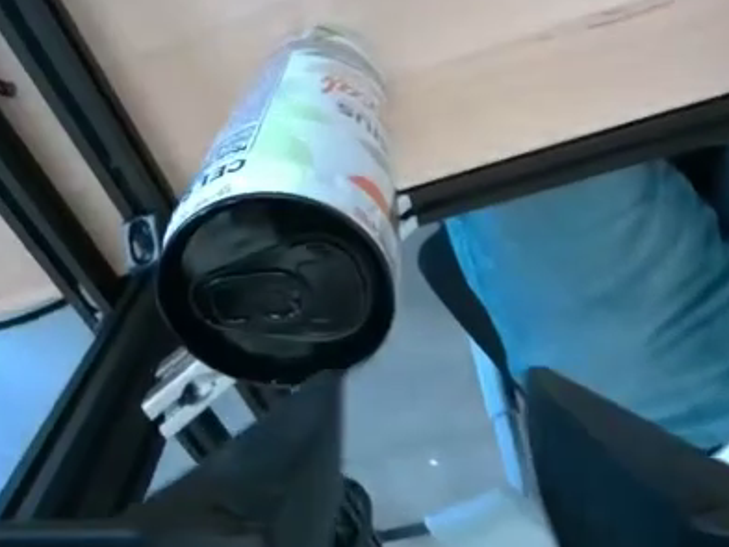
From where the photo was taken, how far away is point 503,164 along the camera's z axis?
0.947 feet

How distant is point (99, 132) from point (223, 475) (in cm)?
24.6

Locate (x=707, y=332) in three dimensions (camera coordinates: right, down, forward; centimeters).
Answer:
(25.2, 4.4, 42.9)

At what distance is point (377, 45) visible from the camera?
25.9cm

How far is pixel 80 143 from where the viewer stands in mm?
273

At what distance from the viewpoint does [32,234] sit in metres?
0.30

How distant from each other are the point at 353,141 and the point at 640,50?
16.8cm

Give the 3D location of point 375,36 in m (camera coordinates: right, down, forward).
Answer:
(0.005, -0.100, 0.257)

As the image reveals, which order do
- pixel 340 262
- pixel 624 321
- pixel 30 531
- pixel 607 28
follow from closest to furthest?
pixel 30 531, pixel 340 262, pixel 607 28, pixel 624 321

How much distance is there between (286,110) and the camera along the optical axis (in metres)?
0.16

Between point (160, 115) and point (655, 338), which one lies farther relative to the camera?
point (655, 338)

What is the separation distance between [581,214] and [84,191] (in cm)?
30.5

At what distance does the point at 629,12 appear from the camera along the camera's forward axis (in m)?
0.24

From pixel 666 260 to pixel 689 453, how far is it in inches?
15.49

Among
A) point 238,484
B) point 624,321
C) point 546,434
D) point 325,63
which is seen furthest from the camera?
point 624,321

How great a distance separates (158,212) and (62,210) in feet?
0.16

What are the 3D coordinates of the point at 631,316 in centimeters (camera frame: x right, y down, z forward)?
(19.6, 3.1, 43.2)

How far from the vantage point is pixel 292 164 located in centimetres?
13.2

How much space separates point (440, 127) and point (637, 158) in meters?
0.10

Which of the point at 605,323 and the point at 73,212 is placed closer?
the point at 73,212

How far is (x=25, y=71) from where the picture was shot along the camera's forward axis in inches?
10.39

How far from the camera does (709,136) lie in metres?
0.27
